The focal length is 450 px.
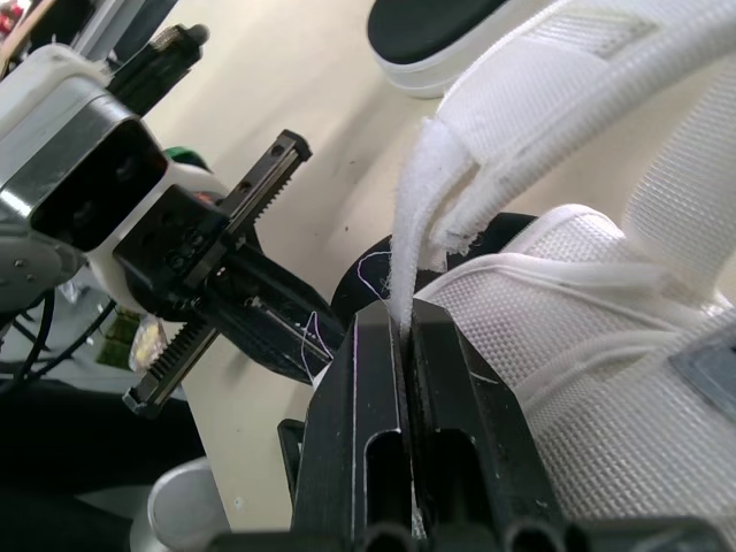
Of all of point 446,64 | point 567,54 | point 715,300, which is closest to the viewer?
point 567,54

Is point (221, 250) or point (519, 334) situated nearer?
point (519, 334)

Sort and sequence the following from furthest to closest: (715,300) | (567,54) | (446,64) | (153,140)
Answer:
1. (446,64)
2. (153,140)
3. (715,300)
4. (567,54)

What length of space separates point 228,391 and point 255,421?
0.026 metres

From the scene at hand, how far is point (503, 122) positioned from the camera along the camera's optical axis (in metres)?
0.067

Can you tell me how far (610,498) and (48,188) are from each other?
0.138 meters

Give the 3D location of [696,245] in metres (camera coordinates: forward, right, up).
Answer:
(0.092, 0.068, 0.007)

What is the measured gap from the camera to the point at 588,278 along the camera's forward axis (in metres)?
0.106

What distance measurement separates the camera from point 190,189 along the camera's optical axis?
166 millimetres

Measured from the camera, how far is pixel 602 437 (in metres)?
0.078

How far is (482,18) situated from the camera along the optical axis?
182 mm

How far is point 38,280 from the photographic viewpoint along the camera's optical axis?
0.681 feet

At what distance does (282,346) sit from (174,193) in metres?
0.066

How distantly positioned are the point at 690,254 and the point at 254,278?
0.420 feet

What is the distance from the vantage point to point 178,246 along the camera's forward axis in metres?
0.153

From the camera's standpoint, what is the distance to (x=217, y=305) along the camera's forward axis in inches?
6.22

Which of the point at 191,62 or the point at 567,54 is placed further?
the point at 191,62

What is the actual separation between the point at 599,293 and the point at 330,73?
205 mm

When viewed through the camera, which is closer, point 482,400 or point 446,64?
point 482,400

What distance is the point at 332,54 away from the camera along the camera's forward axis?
25.7cm

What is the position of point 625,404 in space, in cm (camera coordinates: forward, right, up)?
(7.9, 4.5, -2.2)

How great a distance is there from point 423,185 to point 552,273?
53mm

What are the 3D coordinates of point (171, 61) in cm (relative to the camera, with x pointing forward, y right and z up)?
(14.5, -6.5, 7.1)
